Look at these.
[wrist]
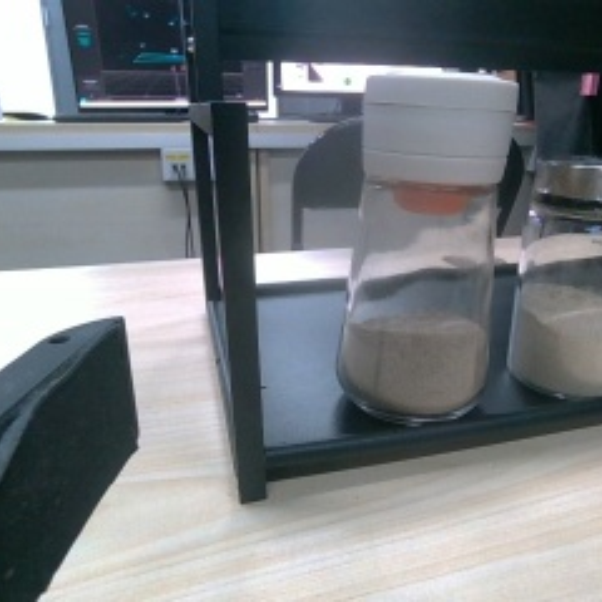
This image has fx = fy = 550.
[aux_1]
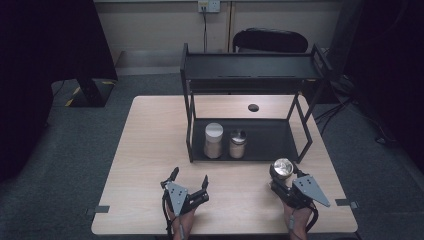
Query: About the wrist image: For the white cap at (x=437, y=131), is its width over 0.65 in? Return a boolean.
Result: true
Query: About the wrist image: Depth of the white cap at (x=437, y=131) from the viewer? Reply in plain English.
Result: Maybe 8.2 in.
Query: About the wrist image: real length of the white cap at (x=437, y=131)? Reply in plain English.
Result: Roughly 2.3 in at its longest.
